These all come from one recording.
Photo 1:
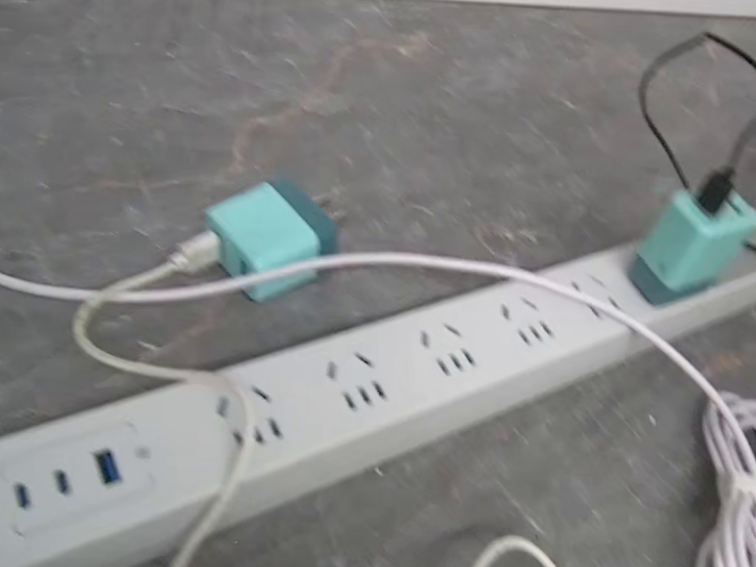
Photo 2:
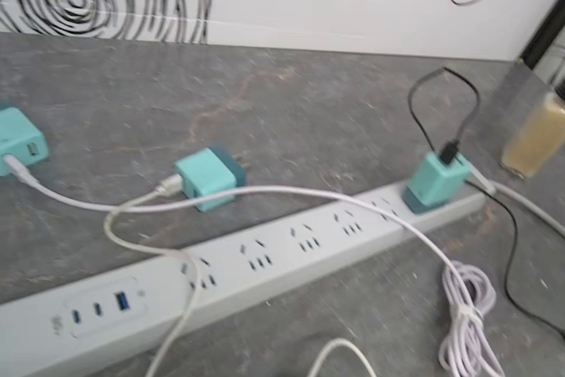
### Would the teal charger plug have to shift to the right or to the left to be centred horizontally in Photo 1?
left

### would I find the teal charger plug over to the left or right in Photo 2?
right

